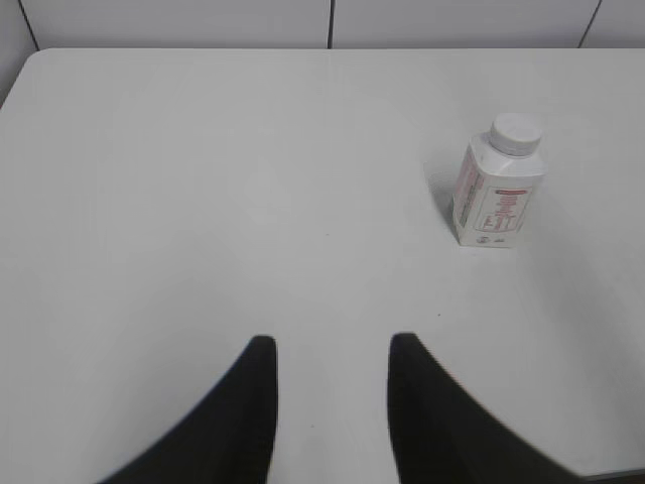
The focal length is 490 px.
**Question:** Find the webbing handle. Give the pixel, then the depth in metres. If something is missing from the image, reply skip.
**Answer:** skip

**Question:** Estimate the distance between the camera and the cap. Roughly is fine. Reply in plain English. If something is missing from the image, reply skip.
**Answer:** Approximately 0.36 m.

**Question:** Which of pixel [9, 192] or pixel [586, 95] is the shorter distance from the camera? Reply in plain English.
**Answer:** Pixel [9, 192], I think.

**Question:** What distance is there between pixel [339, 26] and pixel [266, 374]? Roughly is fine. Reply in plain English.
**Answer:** 0.60 m or so.

